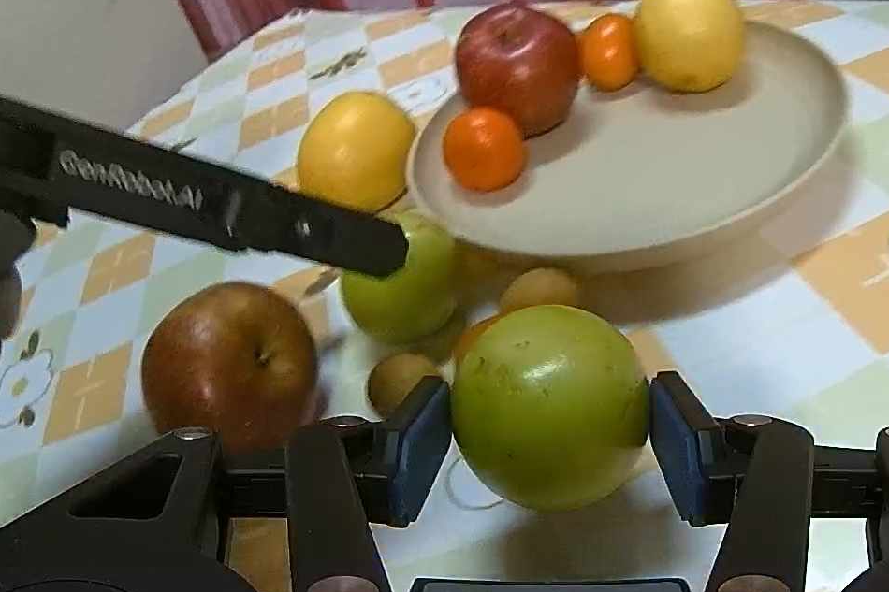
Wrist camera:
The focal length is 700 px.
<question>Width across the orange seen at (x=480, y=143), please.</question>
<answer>approximately 0.036 meters</answer>
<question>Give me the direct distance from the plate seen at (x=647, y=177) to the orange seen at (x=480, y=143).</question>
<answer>approximately 0.073 meters</answer>
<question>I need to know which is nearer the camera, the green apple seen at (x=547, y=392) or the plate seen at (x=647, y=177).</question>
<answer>the green apple</answer>
